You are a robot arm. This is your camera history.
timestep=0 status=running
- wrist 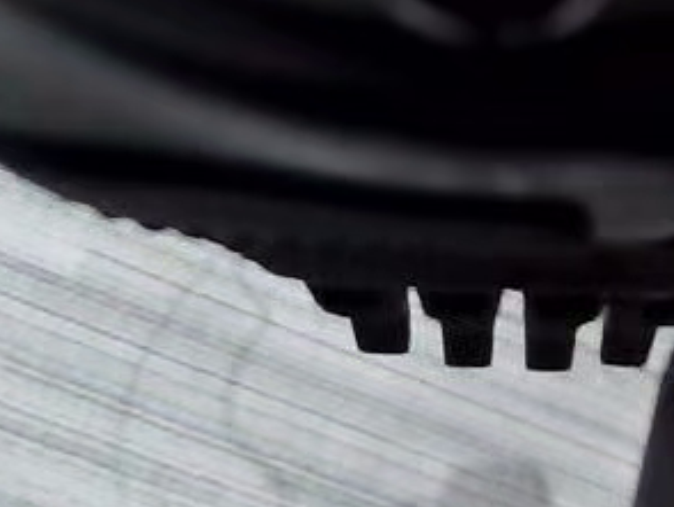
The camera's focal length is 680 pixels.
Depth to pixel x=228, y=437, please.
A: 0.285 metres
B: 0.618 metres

B

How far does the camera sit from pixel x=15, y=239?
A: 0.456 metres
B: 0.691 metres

B

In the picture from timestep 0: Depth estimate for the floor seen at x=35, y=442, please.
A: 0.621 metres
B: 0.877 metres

A

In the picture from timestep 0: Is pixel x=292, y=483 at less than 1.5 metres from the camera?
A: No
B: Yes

B

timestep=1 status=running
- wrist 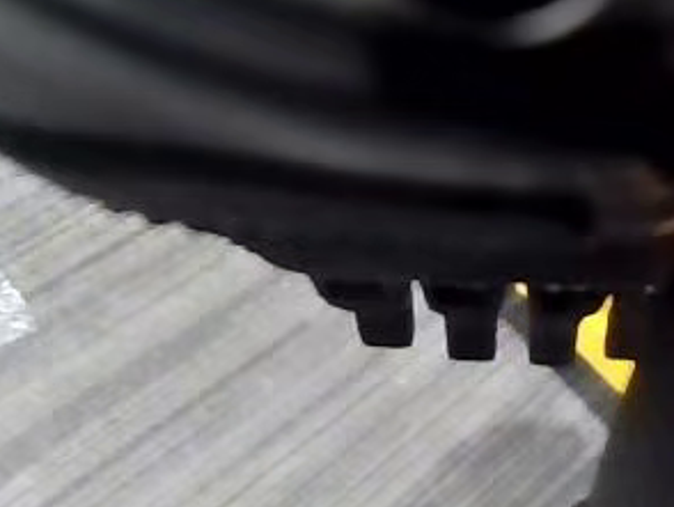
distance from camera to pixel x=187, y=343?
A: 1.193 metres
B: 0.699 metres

B

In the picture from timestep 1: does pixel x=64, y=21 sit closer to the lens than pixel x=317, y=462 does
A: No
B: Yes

B

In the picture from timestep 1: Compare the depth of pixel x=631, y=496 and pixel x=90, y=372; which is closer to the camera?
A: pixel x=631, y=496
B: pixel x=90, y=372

A

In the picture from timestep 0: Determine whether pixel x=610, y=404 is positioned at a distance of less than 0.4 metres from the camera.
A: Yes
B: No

B

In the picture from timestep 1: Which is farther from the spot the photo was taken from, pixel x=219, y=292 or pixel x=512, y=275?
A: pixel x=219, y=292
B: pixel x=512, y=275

A

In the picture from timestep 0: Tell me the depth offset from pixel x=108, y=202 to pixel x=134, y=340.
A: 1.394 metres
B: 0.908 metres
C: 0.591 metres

C

